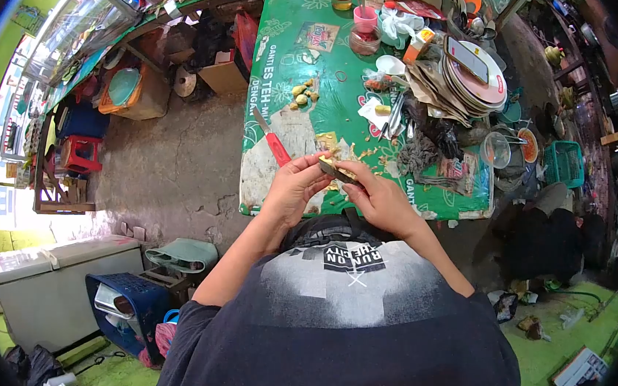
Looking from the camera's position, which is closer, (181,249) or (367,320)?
(367,320)

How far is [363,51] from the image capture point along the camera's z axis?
0.545 metres

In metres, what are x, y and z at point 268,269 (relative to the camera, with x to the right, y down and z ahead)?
(-0.046, 0.088, 0.247)

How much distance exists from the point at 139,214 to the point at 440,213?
1.991 m

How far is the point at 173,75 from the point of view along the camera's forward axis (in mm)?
1252

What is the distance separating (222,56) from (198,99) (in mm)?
476

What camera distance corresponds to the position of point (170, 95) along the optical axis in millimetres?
1410

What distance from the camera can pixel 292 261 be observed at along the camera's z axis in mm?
260

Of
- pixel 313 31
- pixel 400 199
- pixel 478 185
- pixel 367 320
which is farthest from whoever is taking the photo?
pixel 313 31

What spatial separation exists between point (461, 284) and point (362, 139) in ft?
1.329

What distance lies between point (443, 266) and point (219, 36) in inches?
59.59

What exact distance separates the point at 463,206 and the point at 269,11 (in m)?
0.870

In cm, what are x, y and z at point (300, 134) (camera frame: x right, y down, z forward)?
(-2.1, -14.8, 56.5)

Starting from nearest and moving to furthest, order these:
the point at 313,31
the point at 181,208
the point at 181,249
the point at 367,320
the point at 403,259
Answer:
the point at 367,320, the point at 403,259, the point at 313,31, the point at 181,249, the point at 181,208

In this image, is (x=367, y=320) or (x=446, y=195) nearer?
(x=367, y=320)

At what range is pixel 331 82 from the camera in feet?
1.834

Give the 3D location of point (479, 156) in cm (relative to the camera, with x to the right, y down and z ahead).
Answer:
(49.2, -10.2, 51.1)

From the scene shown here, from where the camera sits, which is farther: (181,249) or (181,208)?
(181,208)

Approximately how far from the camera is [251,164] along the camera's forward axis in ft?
1.865

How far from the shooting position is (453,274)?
329 millimetres

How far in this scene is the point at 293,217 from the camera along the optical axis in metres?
0.361

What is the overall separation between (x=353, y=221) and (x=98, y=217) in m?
2.558

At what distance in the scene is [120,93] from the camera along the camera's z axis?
990 mm
